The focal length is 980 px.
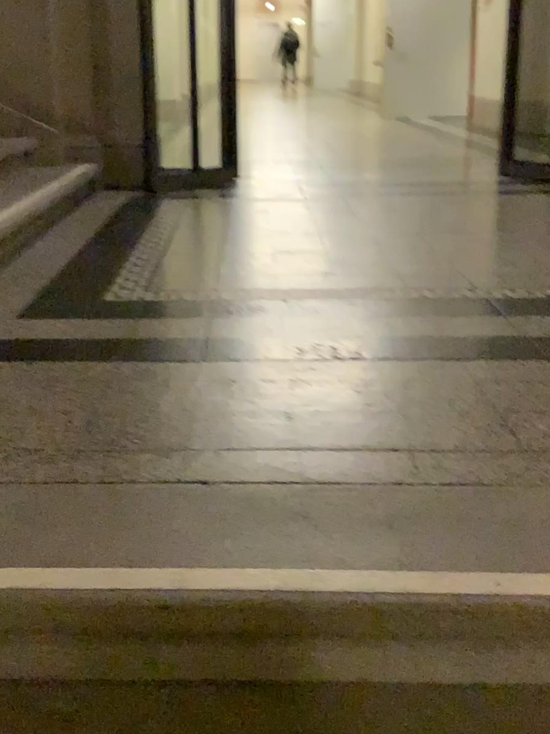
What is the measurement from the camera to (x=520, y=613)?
132cm

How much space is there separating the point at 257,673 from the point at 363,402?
74 centimetres

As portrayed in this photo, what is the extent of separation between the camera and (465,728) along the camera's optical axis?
51.4 inches

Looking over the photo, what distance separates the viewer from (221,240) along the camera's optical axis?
3.74m

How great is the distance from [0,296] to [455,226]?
1.87 m

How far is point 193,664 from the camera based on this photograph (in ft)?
4.56

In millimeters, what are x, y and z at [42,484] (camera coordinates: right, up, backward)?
(-386, -195, -1616)

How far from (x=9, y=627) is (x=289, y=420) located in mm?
726

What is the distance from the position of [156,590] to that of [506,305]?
5.67 ft

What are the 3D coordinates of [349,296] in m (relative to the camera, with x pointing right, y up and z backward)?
(0.22, 0.21, -2.90)

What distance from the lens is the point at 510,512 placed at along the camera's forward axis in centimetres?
154

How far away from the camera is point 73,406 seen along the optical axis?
1.97 m

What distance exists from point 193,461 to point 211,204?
9.76 feet

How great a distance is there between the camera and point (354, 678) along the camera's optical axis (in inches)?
54.5

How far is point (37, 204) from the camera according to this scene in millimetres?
3938

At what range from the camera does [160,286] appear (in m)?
3.03

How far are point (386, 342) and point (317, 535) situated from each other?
1.04 meters

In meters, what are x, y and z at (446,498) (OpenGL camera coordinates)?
(0.27, -0.21, -1.58)
